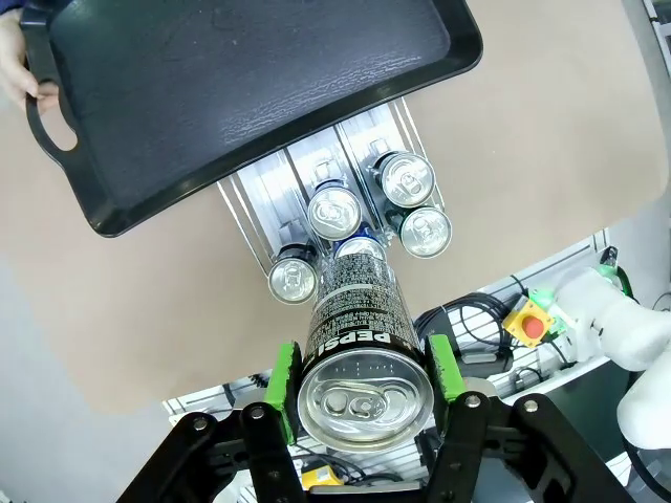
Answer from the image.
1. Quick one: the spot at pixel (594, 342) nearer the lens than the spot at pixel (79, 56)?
no
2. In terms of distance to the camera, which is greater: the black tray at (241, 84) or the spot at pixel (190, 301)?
the spot at pixel (190, 301)
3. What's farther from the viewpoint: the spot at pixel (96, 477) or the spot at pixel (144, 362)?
the spot at pixel (96, 477)
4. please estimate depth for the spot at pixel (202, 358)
roughly 56.6 cm
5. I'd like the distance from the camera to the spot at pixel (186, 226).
roughly 50.0 cm
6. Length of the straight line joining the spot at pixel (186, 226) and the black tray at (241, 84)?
roughly 21.0 cm
